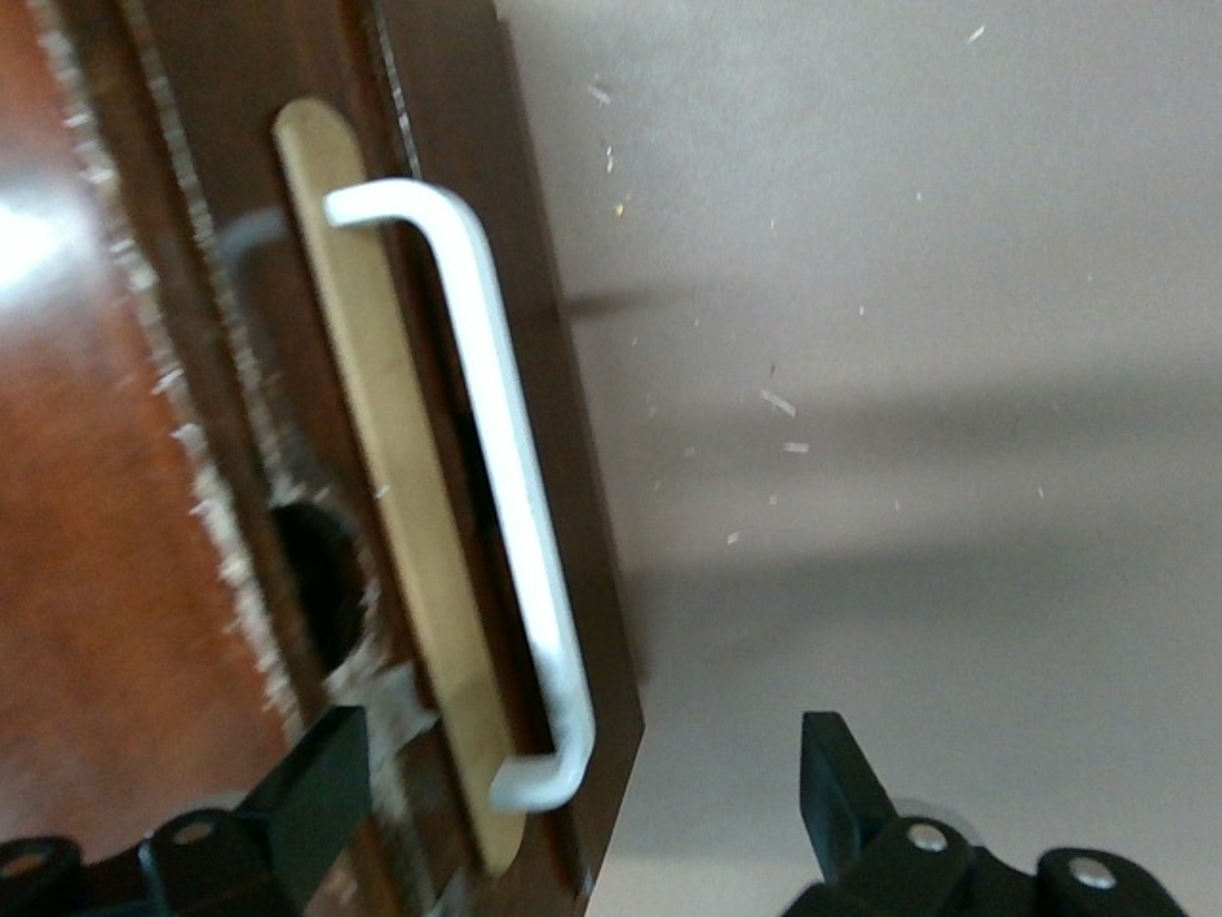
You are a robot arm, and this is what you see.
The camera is three hundred fourteen millimetres above the floor.
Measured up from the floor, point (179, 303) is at two hundred two millimetres.
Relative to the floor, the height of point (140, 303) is two hundred seven millimetres.
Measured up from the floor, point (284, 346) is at one hundred eighty-three millimetres.
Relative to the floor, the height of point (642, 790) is zero millimetres.
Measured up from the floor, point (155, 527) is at two hundred eight millimetres.
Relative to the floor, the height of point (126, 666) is two hundred seven millimetres.
